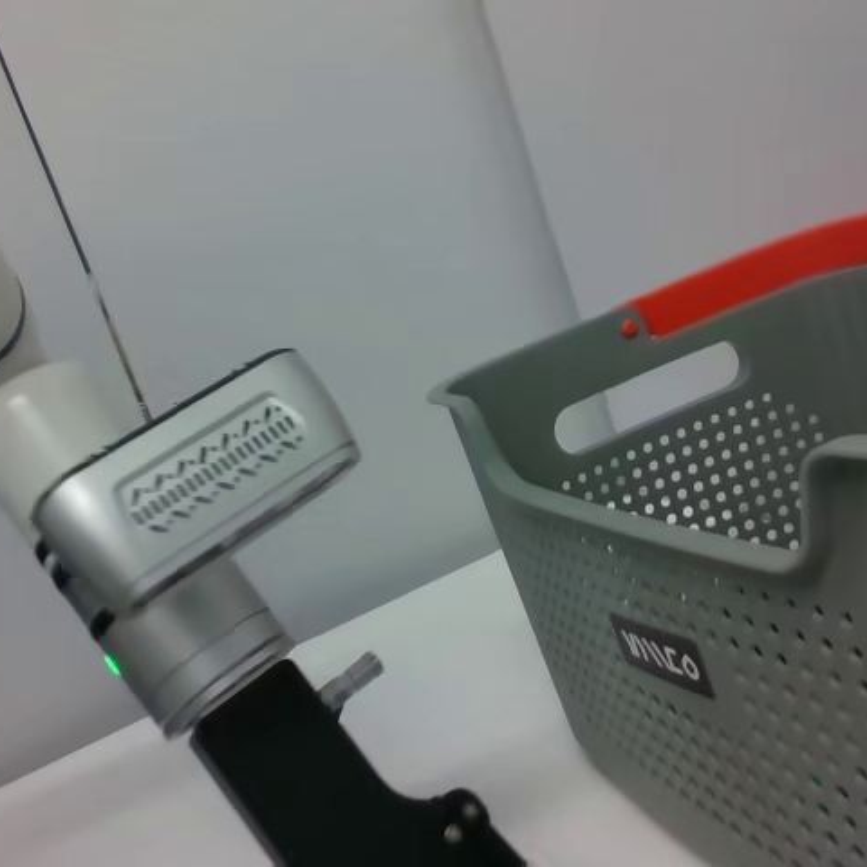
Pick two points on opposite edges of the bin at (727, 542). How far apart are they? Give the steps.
True size ≈ 26.1 cm
Opposite edges: (650, 295), (650, 815)
Size in pixels = 815 − 295 = 520 px
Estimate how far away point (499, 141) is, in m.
0.852
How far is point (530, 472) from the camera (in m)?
0.557
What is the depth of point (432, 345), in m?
0.871
